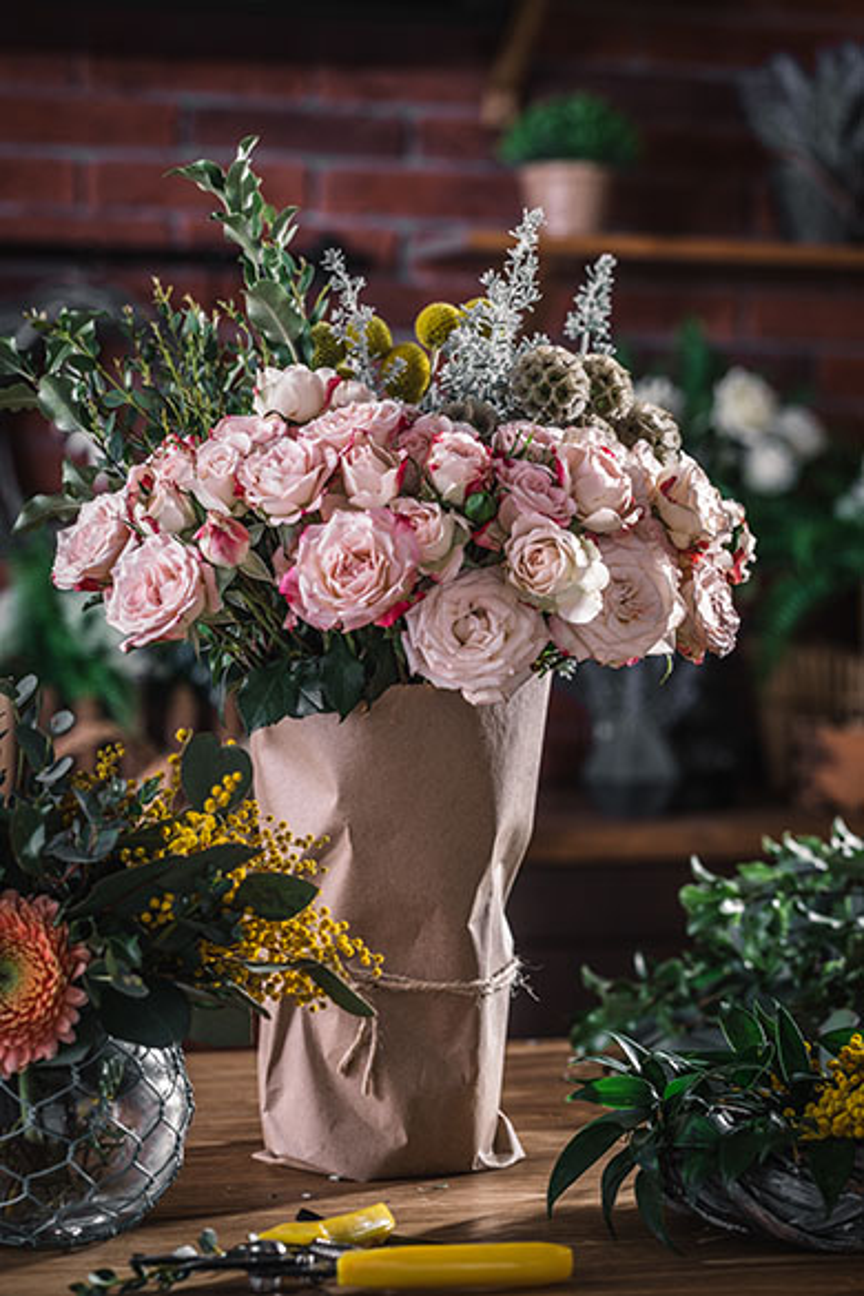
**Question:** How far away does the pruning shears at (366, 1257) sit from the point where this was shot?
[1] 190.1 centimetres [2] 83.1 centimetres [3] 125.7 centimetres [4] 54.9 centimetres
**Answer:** 3

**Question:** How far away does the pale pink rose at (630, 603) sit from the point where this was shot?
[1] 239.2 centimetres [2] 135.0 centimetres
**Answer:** 2

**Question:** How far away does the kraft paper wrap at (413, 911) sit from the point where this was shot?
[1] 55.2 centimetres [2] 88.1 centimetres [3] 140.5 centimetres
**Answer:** 3

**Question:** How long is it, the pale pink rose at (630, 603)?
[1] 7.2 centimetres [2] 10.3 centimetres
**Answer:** 1

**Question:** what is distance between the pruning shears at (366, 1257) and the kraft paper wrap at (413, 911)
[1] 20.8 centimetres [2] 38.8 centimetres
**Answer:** 1

